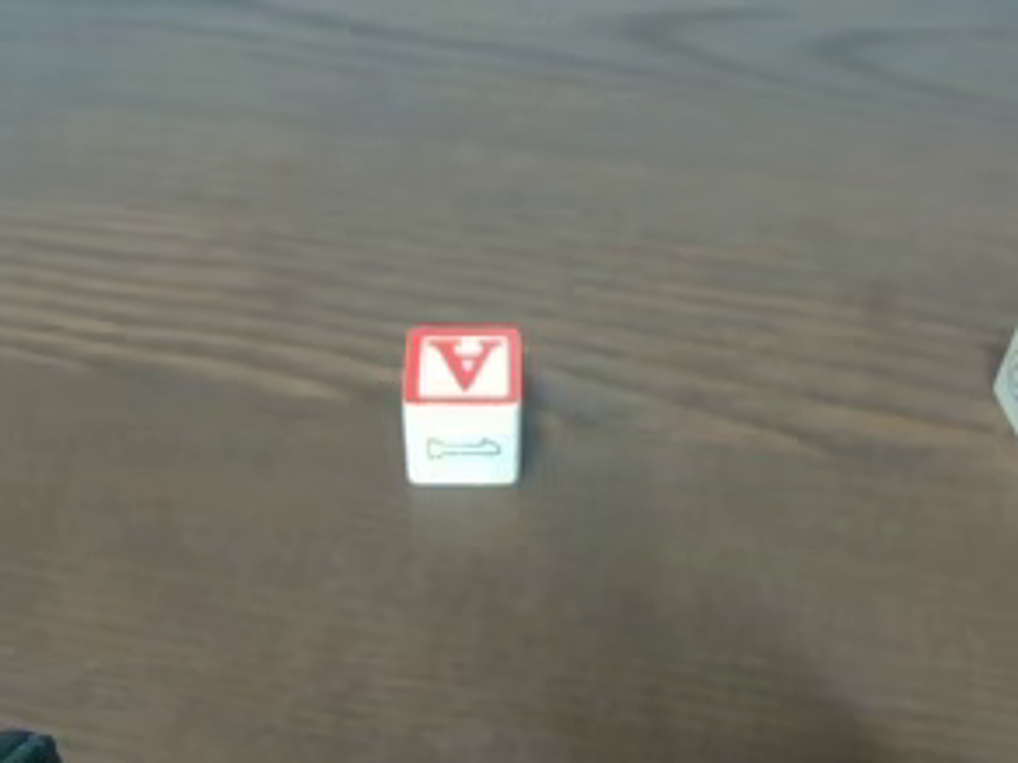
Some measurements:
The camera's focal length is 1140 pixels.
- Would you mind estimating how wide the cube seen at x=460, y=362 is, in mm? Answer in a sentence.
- I'd say 29 mm.
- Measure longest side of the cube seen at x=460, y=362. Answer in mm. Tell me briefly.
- Probably 42 mm.
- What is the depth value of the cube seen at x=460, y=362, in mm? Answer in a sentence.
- That's 298 mm.
